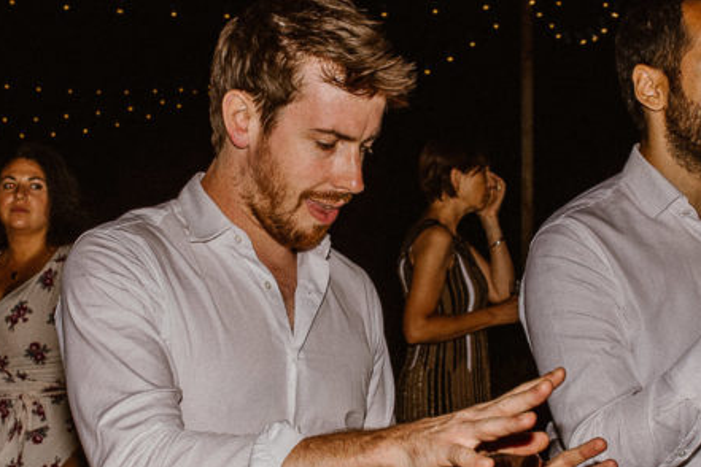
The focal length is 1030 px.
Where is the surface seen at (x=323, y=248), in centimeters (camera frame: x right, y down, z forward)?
(-5, 3, 207)

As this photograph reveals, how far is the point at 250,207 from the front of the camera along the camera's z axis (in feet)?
6.34

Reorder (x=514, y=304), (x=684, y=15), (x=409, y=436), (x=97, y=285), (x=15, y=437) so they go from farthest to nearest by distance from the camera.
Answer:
1. (x=514, y=304)
2. (x=15, y=437)
3. (x=684, y=15)
4. (x=97, y=285)
5. (x=409, y=436)

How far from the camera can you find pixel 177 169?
12.2m

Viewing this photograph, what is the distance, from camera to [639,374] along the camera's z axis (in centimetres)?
220

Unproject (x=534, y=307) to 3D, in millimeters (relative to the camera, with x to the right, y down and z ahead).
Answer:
(401, 161, 2250)

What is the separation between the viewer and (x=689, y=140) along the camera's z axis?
2380mm

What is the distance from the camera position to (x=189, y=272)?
1.83 metres

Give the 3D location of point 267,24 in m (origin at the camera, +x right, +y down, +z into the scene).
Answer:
(-0.15, -0.37, 1.85)

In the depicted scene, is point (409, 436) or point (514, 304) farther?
point (514, 304)

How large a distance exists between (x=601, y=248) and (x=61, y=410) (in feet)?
6.81

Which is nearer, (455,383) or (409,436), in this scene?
(409,436)

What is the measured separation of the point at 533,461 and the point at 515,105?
10829 millimetres

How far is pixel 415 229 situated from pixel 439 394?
2.33 ft

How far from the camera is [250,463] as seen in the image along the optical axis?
4.70ft

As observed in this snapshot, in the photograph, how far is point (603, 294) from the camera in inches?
86.7

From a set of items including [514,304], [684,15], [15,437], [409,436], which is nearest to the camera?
[409,436]

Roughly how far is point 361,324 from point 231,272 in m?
0.34

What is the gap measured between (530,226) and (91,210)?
6104 millimetres

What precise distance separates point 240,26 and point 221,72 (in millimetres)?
93

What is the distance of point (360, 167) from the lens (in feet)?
6.24

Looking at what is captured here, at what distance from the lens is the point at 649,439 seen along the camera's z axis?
1907mm

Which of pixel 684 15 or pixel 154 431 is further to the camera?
pixel 684 15
